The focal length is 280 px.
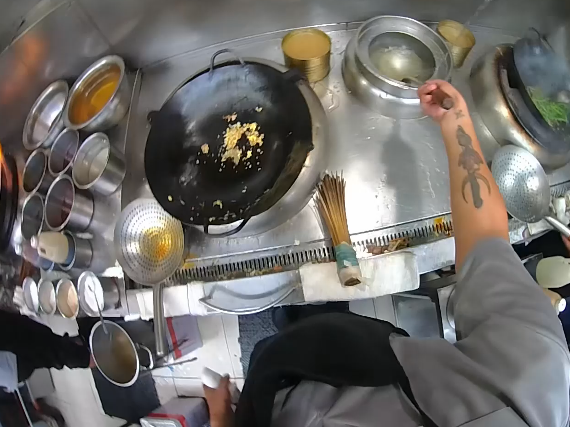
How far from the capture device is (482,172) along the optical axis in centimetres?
37.2

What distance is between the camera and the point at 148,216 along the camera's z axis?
0.78 m

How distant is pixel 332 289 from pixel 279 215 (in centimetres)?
24.8

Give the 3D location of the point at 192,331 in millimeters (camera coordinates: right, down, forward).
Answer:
(-509, 641, 1380)

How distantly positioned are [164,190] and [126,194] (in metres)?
0.33

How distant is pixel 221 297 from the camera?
693 millimetres

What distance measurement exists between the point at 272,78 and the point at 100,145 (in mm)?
571

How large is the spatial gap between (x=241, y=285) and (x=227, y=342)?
88.9cm

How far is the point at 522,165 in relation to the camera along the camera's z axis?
0.67 meters

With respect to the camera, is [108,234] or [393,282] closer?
[393,282]

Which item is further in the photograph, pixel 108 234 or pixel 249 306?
pixel 108 234

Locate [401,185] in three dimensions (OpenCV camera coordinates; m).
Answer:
(0.342, -0.081, 0.778)

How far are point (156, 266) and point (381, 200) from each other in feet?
2.23

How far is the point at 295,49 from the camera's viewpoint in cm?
75.2

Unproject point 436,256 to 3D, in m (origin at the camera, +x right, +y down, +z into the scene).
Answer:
(0.390, 0.118, 0.653)

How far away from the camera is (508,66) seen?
26.31 inches

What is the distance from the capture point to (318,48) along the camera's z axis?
30.01 inches

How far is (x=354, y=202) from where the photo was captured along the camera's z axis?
0.79 metres

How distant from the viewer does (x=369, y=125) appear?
822 millimetres

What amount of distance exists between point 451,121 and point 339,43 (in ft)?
2.10

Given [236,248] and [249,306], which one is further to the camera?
[236,248]
